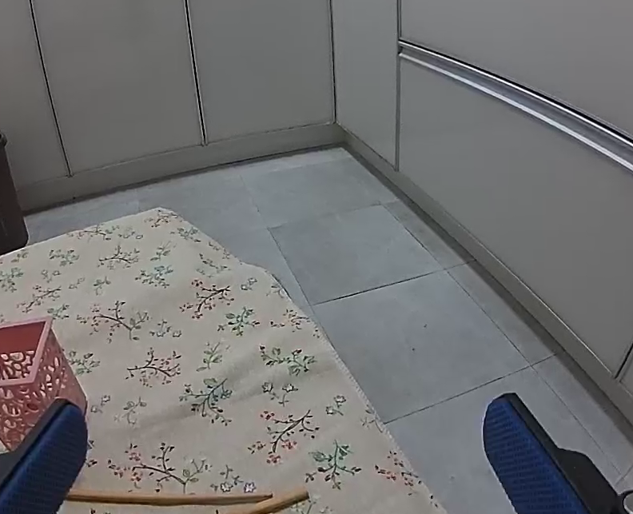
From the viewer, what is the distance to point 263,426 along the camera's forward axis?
1.316 feet

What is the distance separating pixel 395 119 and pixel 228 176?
532 millimetres

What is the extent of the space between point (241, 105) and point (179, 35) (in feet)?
0.92

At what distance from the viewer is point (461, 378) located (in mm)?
774

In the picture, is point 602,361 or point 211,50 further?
point 211,50

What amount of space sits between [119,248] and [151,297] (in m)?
0.13

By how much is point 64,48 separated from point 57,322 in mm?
936

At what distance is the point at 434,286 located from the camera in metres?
0.97

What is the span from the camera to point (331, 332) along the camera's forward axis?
0.88 m

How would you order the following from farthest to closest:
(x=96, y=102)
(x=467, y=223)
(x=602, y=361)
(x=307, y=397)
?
(x=96, y=102), (x=467, y=223), (x=602, y=361), (x=307, y=397)

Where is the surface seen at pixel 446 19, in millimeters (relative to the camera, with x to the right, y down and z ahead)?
(248, -443, 826)

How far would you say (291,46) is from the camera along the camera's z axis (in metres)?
1.32

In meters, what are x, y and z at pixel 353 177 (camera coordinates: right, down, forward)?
(0.106, -0.224, 1.383)

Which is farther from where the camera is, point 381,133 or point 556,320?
point 381,133

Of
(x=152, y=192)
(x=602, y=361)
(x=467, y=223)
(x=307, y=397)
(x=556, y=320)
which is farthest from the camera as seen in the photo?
(x=152, y=192)

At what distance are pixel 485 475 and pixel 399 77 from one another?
2.765ft

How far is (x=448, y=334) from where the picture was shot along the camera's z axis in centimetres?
86.0

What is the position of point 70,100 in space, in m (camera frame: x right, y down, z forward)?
(-0.662, -0.431, 1.173)

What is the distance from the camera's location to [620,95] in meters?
0.52

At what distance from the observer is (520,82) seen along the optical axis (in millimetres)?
699

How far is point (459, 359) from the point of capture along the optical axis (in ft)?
2.65

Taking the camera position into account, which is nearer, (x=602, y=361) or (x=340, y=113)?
(x=602, y=361)

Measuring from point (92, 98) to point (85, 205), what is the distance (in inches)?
12.43
